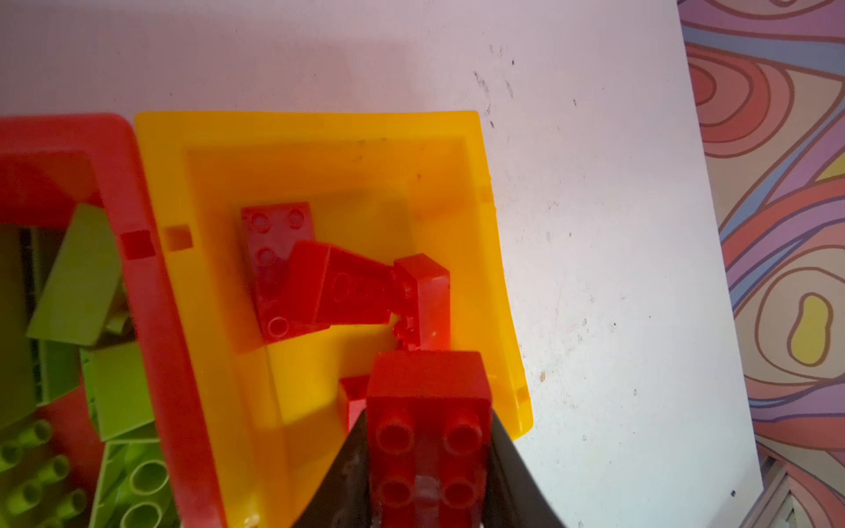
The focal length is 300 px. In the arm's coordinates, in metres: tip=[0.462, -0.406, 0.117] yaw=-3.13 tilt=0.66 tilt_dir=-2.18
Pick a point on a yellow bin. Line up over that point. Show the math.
Yellow bin: pixel (391, 207)
Where the gripper would land: (422, 430)
Offset right in the picture ≈ 0.021 m, ignoring height (the point only appears left of the landing spot because of the viewpoint)
Offset up in the picture ≈ 0.088 m
Picture right, in the arm's axes = (cos(yaw), sin(yaw)) = (cos(-3.13), sin(-3.13)) = (-1.000, -0.012)
Picture up, in the arm's axes = (-sin(yaw), cos(yaw)) = (0.012, -1.000)
Move = offset right * picture right + offset up * picture up = 0.021 * (-1.000, -0.012) + 0.088 * (0.012, -1.000) = (-0.020, -0.088) m
Goal = tip + move = (0.462, -0.406) + (-0.020, -0.088) = (0.442, -0.494) m
Length of the move = sqrt((-0.020)^2 + (-0.088)^2) = 0.090 m
Lined up before the move (within 0.02 m)? 0.090 >= 0.02, so no
